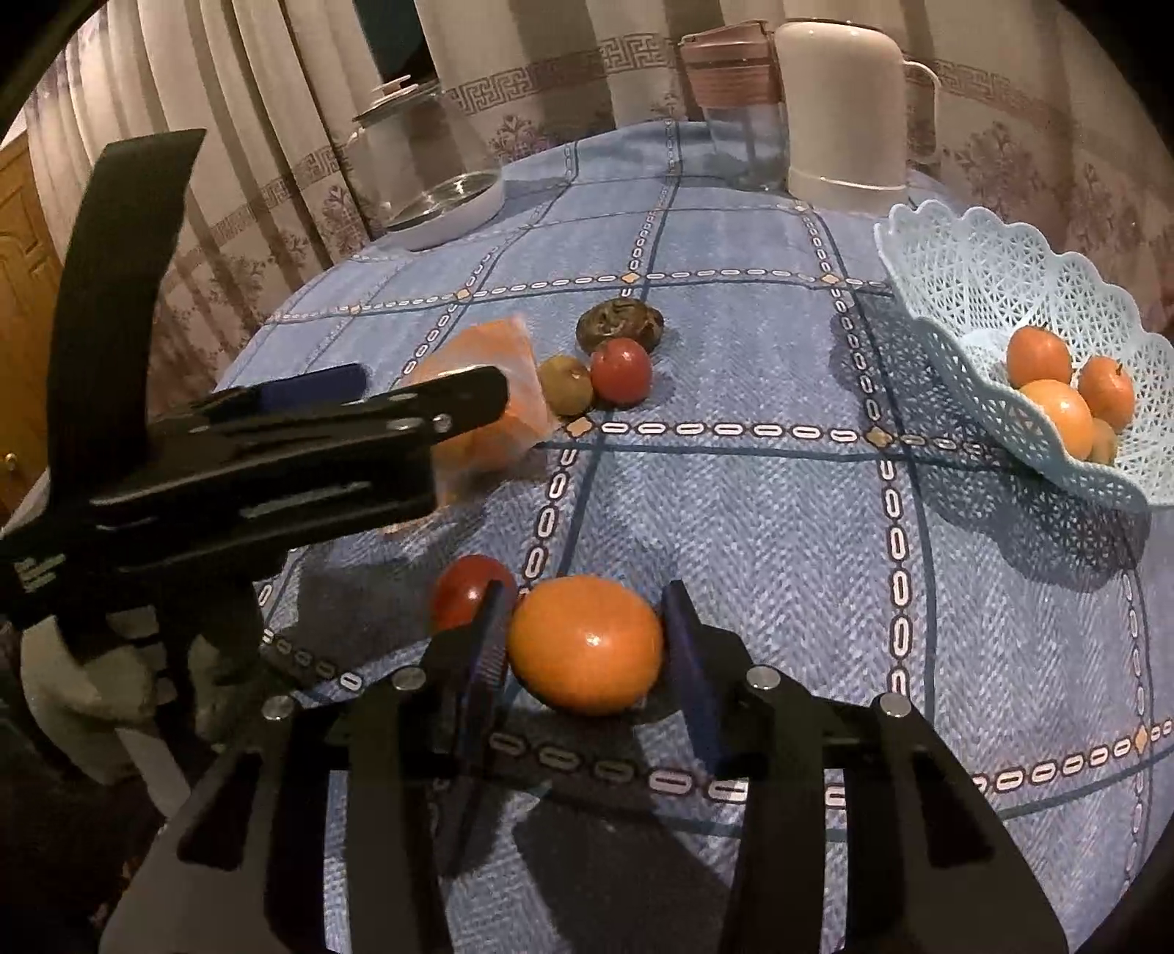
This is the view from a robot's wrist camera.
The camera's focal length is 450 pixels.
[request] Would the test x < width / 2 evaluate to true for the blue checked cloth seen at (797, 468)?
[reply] No
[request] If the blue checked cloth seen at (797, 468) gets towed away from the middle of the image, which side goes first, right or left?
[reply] Right
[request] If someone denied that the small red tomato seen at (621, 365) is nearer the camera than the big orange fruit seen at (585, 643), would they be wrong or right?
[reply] Right
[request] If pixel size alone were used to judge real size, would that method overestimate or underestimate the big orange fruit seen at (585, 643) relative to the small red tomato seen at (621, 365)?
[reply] Overestimate
